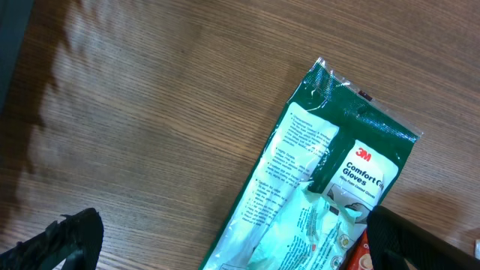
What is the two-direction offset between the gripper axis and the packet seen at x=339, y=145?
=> right 9.3 centimetres; down 3.6 centimetres
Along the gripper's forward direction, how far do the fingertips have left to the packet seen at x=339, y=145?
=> 13.1 centimetres
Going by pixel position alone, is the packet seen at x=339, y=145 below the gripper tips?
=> no
